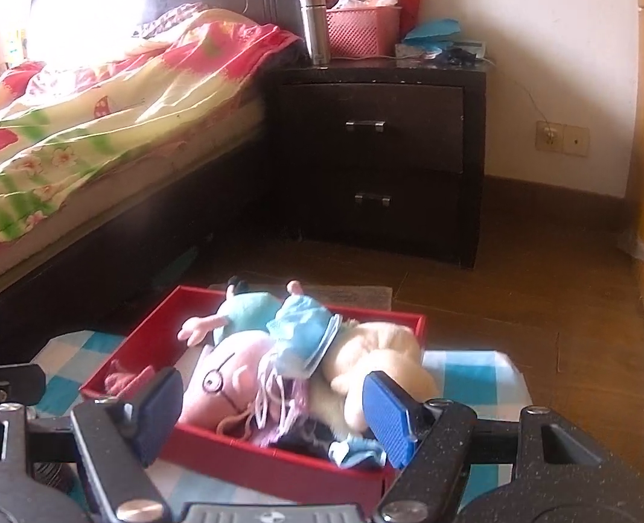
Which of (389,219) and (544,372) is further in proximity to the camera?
(389,219)

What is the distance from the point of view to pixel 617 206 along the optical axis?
3.799ft

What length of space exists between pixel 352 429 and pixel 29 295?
54.9 centimetres

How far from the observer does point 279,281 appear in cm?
111.4

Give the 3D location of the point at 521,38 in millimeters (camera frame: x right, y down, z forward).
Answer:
(584, -632, 1083)

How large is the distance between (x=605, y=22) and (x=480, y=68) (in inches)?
20.21

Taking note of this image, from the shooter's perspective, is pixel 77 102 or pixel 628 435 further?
pixel 77 102

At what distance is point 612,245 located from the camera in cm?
115.3

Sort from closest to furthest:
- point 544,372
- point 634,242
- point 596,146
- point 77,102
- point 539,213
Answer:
point 544,372, point 77,102, point 634,242, point 596,146, point 539,213

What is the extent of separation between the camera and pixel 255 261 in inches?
47.16

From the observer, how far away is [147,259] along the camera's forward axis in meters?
0.82

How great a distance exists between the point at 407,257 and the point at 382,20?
630mm

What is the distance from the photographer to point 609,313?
35.33 inches

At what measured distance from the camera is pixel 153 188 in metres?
0.81

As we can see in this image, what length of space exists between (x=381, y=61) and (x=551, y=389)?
83.2cm

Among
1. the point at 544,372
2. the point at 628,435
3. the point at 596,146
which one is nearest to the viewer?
the point at 628,435

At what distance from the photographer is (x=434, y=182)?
1016 mm

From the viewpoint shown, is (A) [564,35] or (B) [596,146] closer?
(A) [564,35]

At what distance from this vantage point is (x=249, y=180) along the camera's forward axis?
1096mm

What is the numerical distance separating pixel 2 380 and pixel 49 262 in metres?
0.57

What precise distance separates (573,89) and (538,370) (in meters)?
0.82

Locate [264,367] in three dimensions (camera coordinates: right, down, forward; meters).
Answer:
(-0.043, 0.081, 0.334)

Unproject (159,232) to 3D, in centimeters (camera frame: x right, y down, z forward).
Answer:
(-31.7, -5.8, 84.4)
